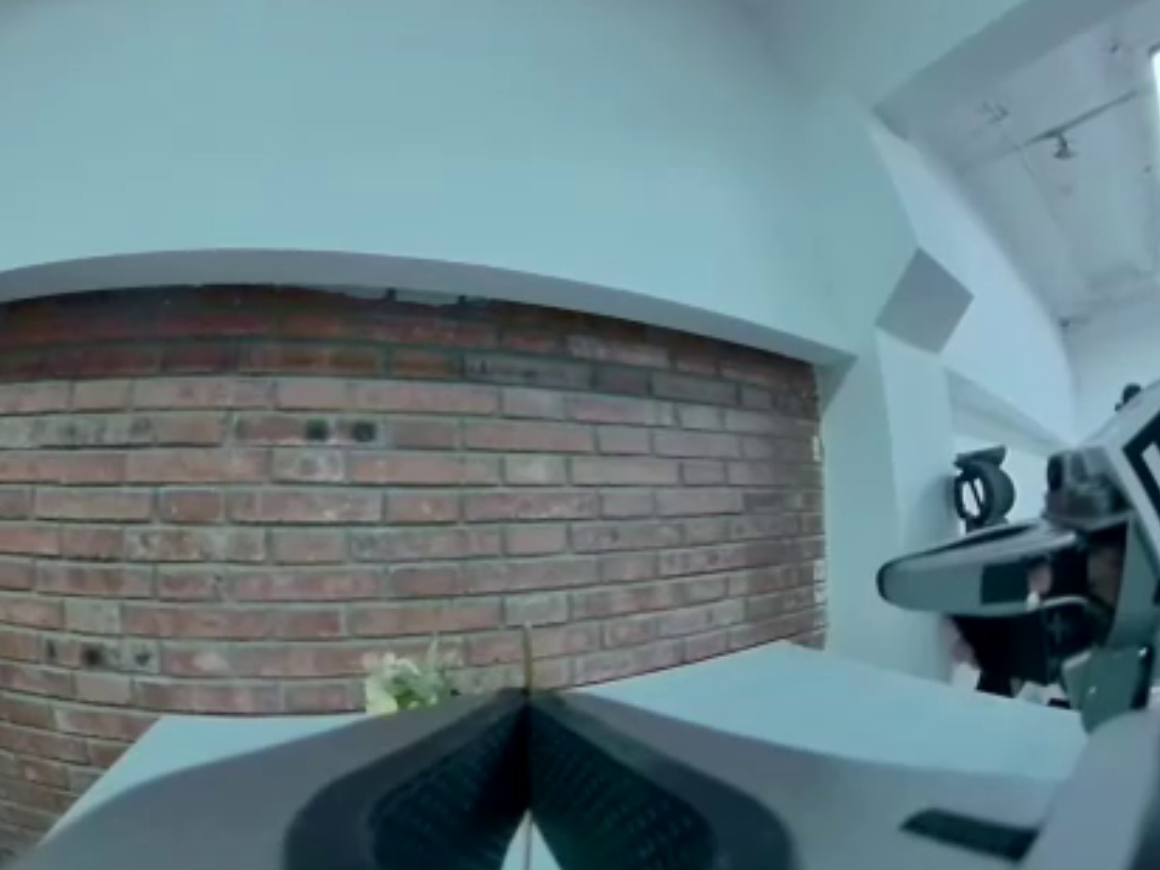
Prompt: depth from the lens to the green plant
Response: 43.1 cm

